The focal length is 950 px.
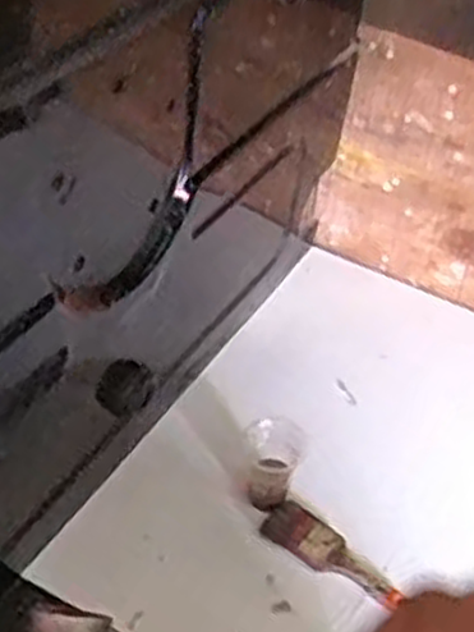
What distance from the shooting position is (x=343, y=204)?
1.269m

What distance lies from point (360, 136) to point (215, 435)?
16.69 inches

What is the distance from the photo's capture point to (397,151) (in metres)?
1.189

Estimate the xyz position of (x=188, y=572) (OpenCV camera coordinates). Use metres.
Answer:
(-0.048, 0.259, 0.978)

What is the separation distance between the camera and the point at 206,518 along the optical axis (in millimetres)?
1017

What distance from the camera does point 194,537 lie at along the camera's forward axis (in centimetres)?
100.3

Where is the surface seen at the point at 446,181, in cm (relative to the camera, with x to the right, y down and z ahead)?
(26.5, -17.1, 117.5)

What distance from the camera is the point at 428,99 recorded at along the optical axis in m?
1.126

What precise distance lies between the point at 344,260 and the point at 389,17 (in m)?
0.341

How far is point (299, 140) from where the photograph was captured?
1.240 meters

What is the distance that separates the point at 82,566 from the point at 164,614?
0.310 ft

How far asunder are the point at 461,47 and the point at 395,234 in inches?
10.46

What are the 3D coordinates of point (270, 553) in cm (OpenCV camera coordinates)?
(3.5, 24.5, 99.2)

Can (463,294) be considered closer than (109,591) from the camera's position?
No

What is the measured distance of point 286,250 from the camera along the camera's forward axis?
131.9 centimetres

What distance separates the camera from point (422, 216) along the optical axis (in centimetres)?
122.5

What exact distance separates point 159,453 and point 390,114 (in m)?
0.499

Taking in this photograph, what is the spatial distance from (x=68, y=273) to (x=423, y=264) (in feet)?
1.894

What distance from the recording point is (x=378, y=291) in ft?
4.307
